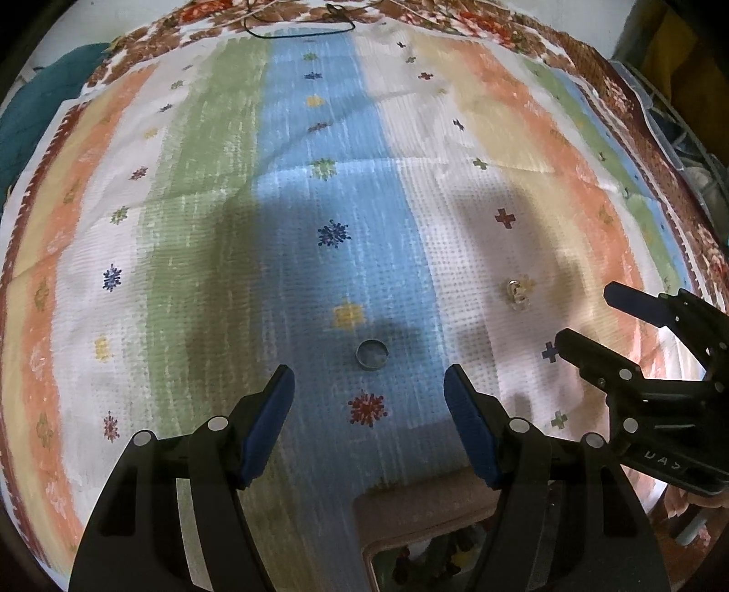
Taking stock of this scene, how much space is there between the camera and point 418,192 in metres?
0.21

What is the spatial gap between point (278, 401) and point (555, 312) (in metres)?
0.21

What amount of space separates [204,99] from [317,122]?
16.0cm

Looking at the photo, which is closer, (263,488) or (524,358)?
(263,488)

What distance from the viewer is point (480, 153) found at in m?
0.23

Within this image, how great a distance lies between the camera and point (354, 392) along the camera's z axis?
0.521 ft

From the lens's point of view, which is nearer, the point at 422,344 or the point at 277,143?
the point at 422,344

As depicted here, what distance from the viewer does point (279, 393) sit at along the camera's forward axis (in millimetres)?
100

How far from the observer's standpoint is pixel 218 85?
0.23 metres

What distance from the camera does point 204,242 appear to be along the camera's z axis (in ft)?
0.57

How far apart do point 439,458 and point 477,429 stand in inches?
3.70

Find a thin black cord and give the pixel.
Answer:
(282, 36)

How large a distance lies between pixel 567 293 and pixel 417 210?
149 millimetres

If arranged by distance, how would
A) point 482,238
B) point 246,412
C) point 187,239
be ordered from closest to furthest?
point 246,412, point 187,239, point 482,238

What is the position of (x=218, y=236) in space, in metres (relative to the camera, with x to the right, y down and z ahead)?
(-0.109, -0.046, 0.177)

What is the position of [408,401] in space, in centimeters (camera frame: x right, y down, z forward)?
(2.4, 6.2, 16.1)

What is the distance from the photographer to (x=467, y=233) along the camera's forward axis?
0.20m

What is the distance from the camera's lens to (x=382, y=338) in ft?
0.56
